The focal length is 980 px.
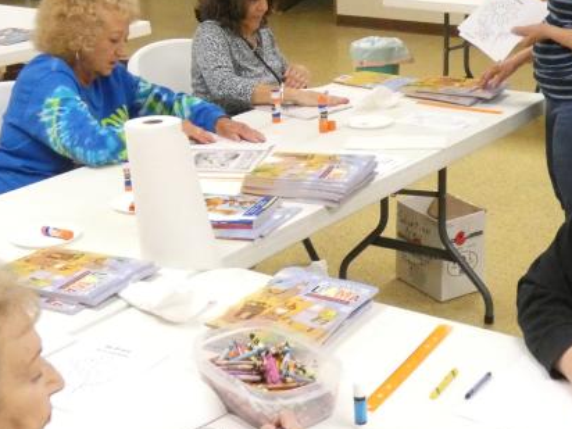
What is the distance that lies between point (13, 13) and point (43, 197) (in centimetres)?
261

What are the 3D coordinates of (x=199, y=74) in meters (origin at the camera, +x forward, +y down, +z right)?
(3.28, -0.46, -0.28)

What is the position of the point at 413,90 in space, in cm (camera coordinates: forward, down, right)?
(326, -41, 43)

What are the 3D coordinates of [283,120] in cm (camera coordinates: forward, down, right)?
(308, -29, 0)

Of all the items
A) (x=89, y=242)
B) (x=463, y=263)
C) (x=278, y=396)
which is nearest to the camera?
(x=278, y=396)

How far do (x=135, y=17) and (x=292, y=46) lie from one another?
4.83 meters

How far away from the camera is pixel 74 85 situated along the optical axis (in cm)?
269

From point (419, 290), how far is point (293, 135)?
35.5 inches

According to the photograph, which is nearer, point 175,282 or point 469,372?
point 469,372

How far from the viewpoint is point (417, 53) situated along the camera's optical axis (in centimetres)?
723

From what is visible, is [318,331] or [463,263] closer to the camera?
[318,331]

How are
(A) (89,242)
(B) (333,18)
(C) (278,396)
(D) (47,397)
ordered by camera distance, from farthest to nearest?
(B) (333,18), (A) (89,242), (C) (278,396), (D) (47,397)

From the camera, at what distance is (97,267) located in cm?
200

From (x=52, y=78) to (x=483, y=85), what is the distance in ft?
4.43

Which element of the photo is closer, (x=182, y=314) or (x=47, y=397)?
(x=47, y=397)

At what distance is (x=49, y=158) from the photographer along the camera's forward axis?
2.76 meters

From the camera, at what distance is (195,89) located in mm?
3322

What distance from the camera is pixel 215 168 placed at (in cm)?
259

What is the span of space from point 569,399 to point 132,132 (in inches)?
37.3

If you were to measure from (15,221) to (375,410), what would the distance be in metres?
1.16

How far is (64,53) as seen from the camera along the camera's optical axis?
8.89ft

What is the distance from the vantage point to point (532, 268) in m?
1.77

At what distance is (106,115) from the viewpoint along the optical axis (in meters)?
2.91
